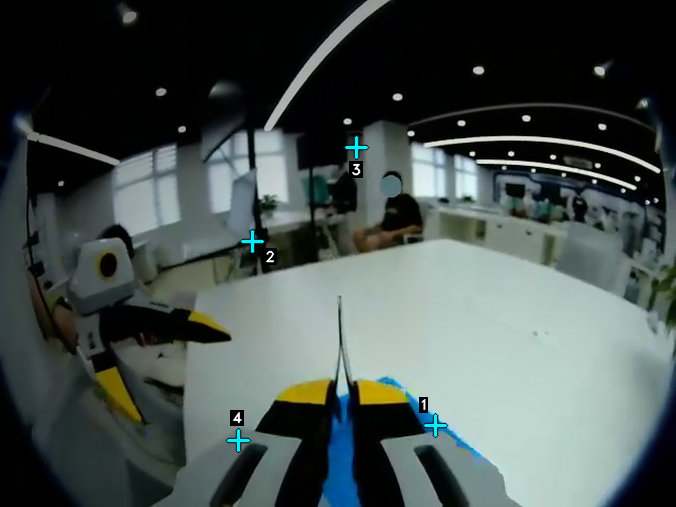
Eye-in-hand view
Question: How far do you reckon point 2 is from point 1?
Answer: approximately 28.9 inches

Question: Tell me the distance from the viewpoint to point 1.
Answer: approximately 6.2 inches

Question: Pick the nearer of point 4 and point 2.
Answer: point 4

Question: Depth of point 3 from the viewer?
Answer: approximately 168.0 inches

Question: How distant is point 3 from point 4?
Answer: approximately 197.8 inches

